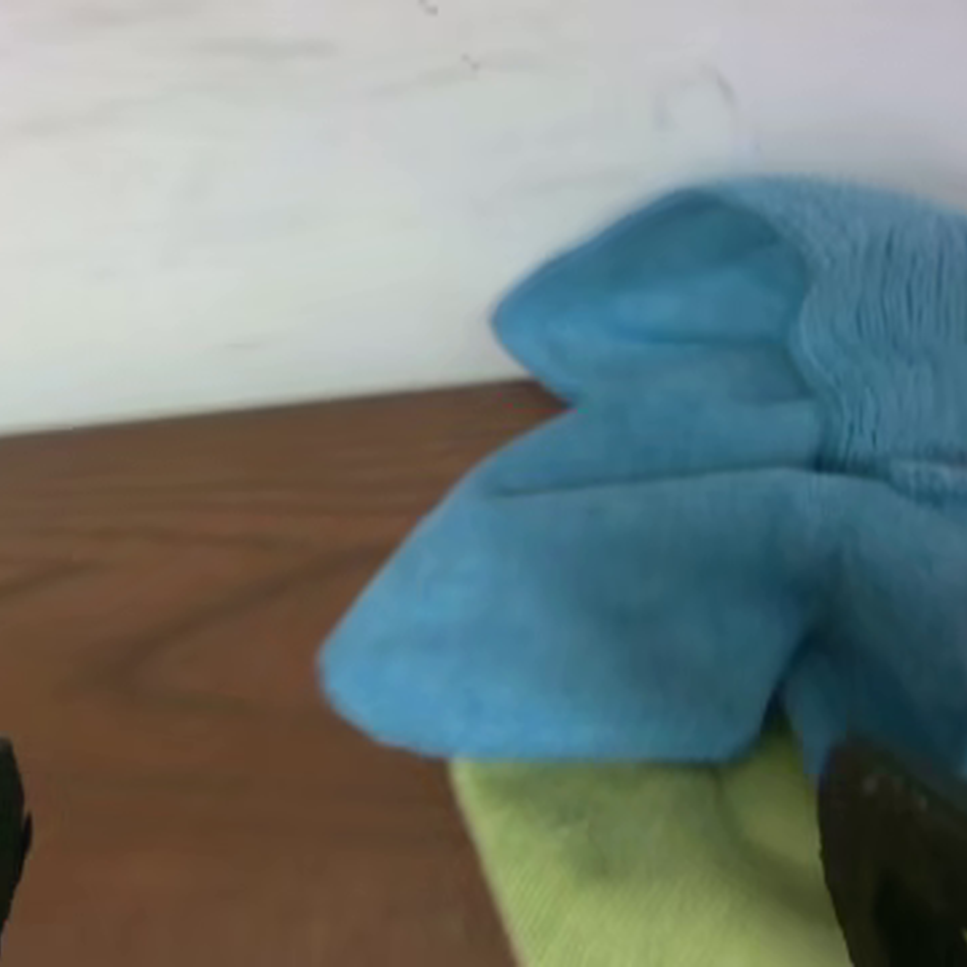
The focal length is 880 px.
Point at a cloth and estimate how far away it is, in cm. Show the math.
Position in the image: (879, 431)
Edges: (798, 737), (870, 191)
Apparent span = sqrt((870 - 798)^2 + (737 - 191)^2) = 551 px
Actual span: about 14.4 cm
Distance from the camera = focal length * actual span / apparent span = 880 * 14.4 / 551 = 23.0 cm
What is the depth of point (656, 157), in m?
0.250
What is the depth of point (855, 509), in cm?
19.6
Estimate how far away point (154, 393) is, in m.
0.353
